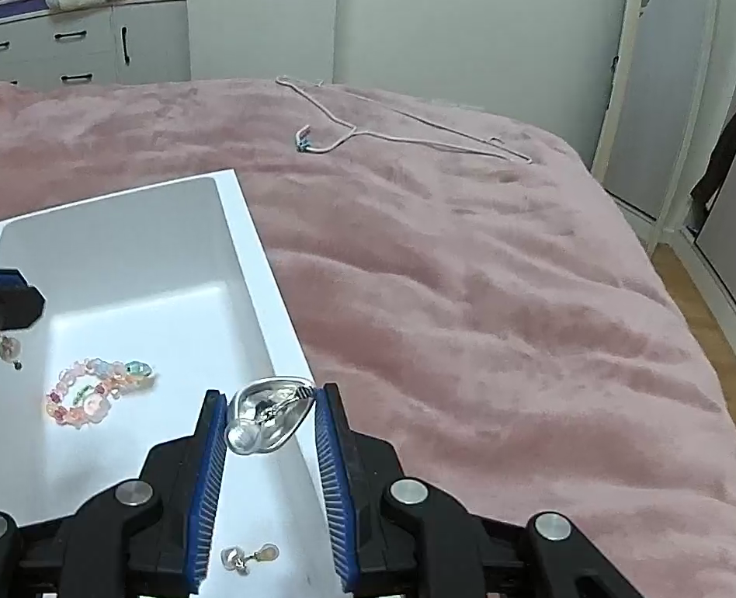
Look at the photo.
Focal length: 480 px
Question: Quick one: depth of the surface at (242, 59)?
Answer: 109.2 centimeters.

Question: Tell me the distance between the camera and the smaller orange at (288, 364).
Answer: No smaller orange in view, so I can't say.

